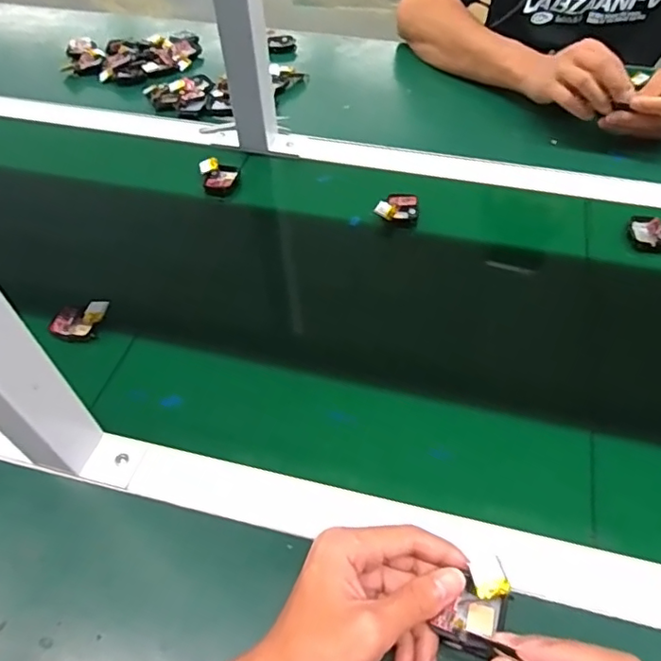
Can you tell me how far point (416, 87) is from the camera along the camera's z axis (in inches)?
31.32

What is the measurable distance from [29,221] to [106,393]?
31.4cm

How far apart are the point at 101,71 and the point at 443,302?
0.596 m

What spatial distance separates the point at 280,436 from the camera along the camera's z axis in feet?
1.664

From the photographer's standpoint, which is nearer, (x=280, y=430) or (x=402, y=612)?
(x=402, y=612)

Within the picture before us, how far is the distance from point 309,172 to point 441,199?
16.3 cm

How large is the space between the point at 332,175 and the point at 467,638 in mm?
511

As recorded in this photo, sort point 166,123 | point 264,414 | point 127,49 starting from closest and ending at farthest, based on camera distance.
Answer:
point 264,414
point 166,123
point 127,49

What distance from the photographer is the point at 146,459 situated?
1.437 ft

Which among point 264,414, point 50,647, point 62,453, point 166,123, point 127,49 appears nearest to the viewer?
point 50,647

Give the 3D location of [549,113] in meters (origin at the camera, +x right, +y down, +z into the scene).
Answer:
(0.288, -0.285, 0.717)

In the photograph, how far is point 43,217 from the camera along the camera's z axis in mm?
685

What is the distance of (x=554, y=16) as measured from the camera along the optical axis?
0.873 meters

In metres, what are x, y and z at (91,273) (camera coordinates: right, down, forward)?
(-0.313, -0.075, 0.742)

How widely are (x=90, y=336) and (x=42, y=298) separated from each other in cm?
25.0

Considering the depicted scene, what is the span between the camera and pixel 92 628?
37.0 centimetres

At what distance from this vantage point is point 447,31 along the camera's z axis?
0.769 metres

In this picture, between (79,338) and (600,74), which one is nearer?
(79,338)

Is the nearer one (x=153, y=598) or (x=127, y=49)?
(x=153, y=598)

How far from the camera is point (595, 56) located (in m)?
0.612

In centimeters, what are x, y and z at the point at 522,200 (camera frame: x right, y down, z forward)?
(21.8, -14.9, 62.2)

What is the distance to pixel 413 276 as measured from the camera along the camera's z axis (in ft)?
2.066

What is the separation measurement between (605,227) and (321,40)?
543mm
